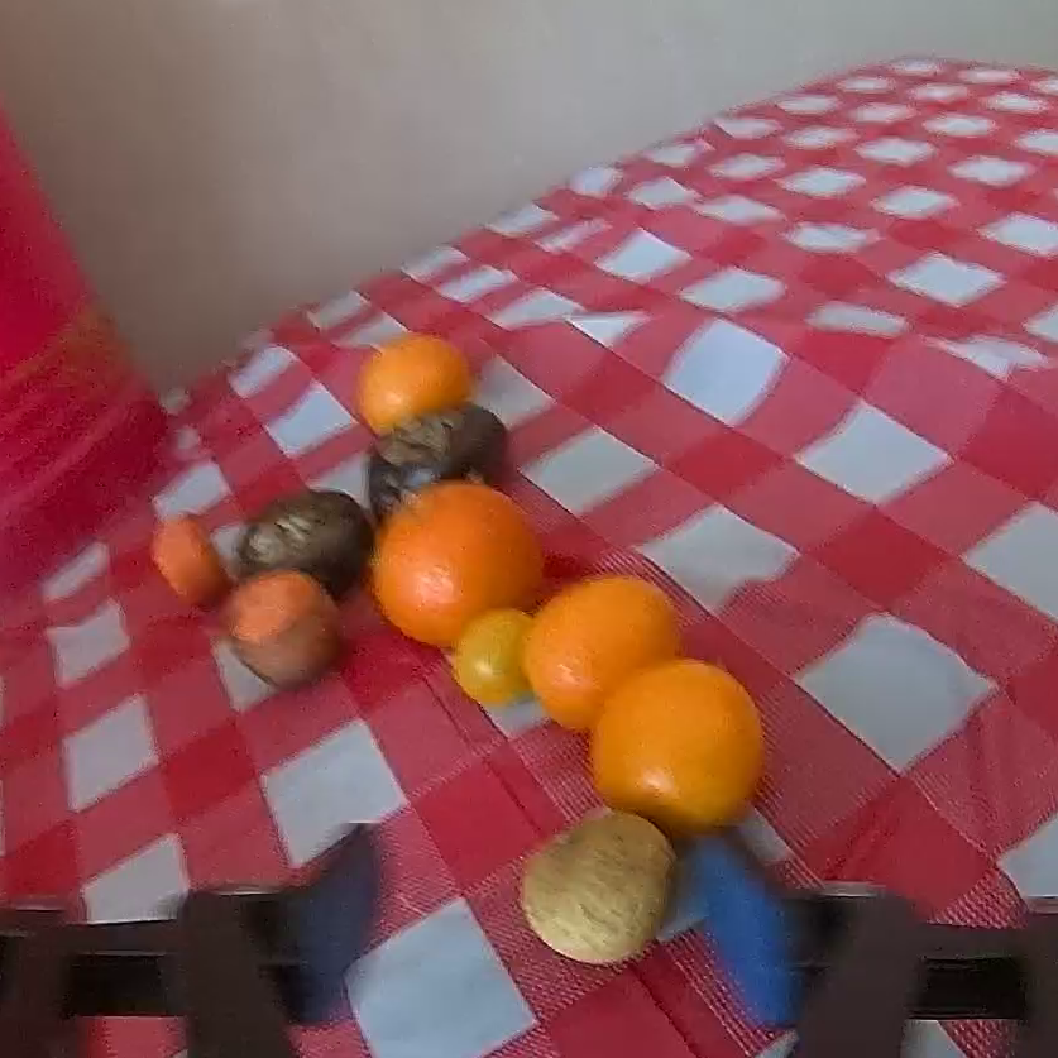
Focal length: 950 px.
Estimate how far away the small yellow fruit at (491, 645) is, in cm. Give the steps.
Real size: about 2.2 cm
Opposite edges: (491, 612), (491, 708)
Size in pixels = 708 - 612 = 96 px
Distance = focal length * real size / size in pixels = 950 * 2.2 / 96 = 21.8 cm
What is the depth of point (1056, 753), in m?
0.16
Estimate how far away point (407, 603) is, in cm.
22.4
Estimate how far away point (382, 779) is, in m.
0.22
